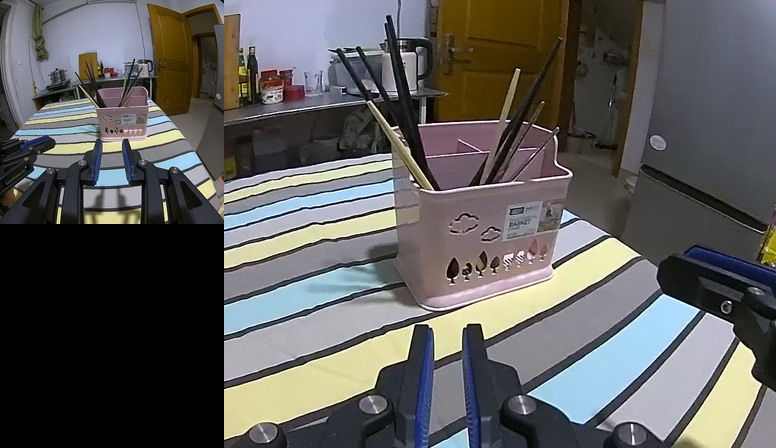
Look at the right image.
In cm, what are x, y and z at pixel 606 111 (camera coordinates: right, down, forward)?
(126.9, -132.0, 393.8)

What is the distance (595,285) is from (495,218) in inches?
5.47

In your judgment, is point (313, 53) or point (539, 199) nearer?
point (539, 199)

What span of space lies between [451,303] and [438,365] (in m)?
0.07

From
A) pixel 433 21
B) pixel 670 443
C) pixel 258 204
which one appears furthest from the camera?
pixel 433 21

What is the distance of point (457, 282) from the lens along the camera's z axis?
0.30 metres

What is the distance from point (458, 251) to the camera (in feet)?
0.95

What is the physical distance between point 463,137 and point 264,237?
0.27m

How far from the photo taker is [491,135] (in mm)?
365

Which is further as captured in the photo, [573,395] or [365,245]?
[365,245]

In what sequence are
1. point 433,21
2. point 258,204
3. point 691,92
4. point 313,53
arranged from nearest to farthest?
point 258,204 → point 691,92 → point 313,53 → point 433,21

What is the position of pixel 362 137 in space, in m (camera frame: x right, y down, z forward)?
(-0.638, -0.415, 1.566)

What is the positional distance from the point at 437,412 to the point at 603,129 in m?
4.08

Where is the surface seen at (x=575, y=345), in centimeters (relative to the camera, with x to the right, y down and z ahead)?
(6.4, 9.9, 27.9)

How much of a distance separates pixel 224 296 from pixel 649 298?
1.409 feet

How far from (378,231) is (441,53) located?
1.32 metres

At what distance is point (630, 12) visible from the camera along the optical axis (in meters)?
3.04

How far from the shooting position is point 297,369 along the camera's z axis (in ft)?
0.70

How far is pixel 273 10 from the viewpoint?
1.15 m

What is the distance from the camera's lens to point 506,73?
1776 millimetres

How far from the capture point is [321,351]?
23.5cm

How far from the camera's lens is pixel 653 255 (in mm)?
1182

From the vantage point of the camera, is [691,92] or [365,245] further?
[691,92]
